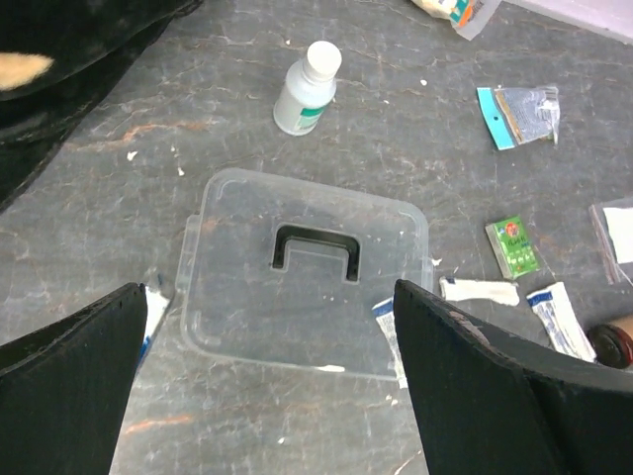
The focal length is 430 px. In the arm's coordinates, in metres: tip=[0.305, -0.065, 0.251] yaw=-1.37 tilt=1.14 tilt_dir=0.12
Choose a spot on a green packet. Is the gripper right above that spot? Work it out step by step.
Green packet: pixel (506, 232)
Spot straight below the gripper: (218, 327)
Gap right in the picture ≈ 0.288 m
Gap up in the picture ≈ 0.096 m
Picture right, in the arm's axes = (cos(yaw), sin(yaw)) = (cos(-1.37), sin(-1.37)) = (0.199, -0.980)
Picture up, in the arm's axes = (-sin(yaw), cos(yaw)) = (0.980, 0.199)
Move = gap right × picture right + gap up × picture up = 0.288 × (0.199, -0.980) + 0.096 × (0.980, 0.199) = (0.151, -0.263) m
New position = tip + move = (0.305, -0.065) + (0.151, -0.263) = (0.456, -0.328) m
Distance to move = √(0.151² + (-0.263)²) = 0.303 m
Lined up (within 0.02 m)? 0.303 ≥ 0.02, so no
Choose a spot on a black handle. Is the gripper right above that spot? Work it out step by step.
Black handle: pixel (289, 233)
Spot straight below the gripper: (218, 327)
Gap right in the picture ≈ 0.059 m
Gap up in the picture ≈ 0.082 m
Picture right, in the arm's axes = (cos(yaw), sin(yaw)) = (cos(-1.37), sin(-1.37)) = (0.199, -0.980)
Picture up, in the arm's axes = (-sin(yaw), cos(yaw)) = (0.980, 0.199)
Move = gap right × picture right + gap up × picture up = 0.059 × (0.199, -0.980) + 0.082 × (0.980, 0.199) = (0.092, -0.042) m
New position = tip + move = (0.305, -0.065) + (0.092, -0.042) = (0.397, -0.107) m
Distance to move = √(0.092² + (-0.042)²) = 0.101 m
Lined up (within 0.02 m)? 0.101 ≥ 0.02, so no
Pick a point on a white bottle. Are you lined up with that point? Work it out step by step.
White bottle: pixel (306, 96)
Spot straight below the gripper: (218, 327)
Gap right in the picture ≈ 0.065 m
Gap up in the picture ≈ 0.192 m
Picture right, in the arm's axes = (cos(yaw), sin(yaw)) = (cos(-1.37), sin(-1.37)) = (0.199, -0.980)
Picture up, in the arm's axes = (-sin(yaw), cos(yaw)) = (0.980, 0.199)
Move = gap right × picture right + gap up × picture up = 0.065 × (0.199, -0.980) + 0.192 × (0.980, 0.199) = (0.201, -0.025) m
New position = tip + move = (0.305, -0.065) + (0.201, -0.025) = (0.506, -0.090) m
Distance to move = √(0.201² + (-0.025)²) = 0.203 m
Lined up (within 0.02 m)? 0.203 ≥ 0.02, so no
